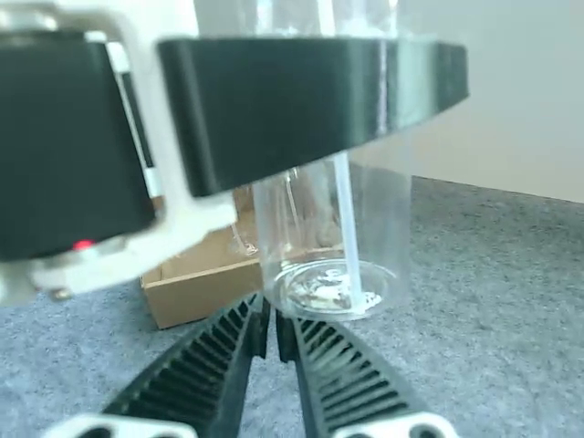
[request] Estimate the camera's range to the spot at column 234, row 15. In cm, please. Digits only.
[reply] 50.9
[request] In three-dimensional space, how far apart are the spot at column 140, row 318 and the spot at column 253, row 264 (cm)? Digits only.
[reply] 9.9
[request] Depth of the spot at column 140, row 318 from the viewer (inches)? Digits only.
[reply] 12.2
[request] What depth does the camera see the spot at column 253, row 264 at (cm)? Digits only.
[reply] 28.9
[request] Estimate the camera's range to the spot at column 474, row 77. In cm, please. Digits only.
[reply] 40.2
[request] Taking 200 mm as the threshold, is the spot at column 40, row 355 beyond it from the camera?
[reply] Yes.
